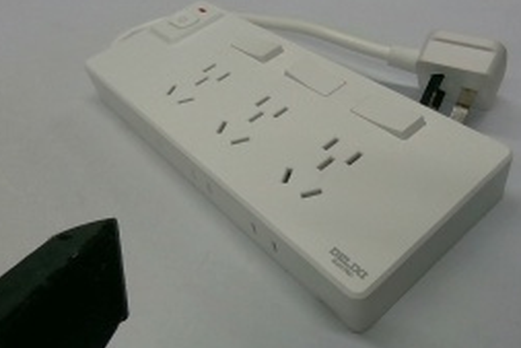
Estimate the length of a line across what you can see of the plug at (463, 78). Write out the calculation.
True size ≈ 3.6 cm
Edges: (417, 69), (498, 85)
Apparent size = √((498 − 417)² + (85 − 69)²) = 83 px
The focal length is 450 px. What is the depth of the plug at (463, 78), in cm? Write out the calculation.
Distance from the camera = focal length × true size / apparent size = 450 × 3.6 / 83 = 19.5 cm
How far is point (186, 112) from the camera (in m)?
0.208
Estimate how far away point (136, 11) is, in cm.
34.0
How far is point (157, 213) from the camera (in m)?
0.204
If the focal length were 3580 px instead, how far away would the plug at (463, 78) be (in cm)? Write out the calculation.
Distance from the camera = focal length × true size / apparent size = 3580 × 3.6 / 83 = 155.3 cm
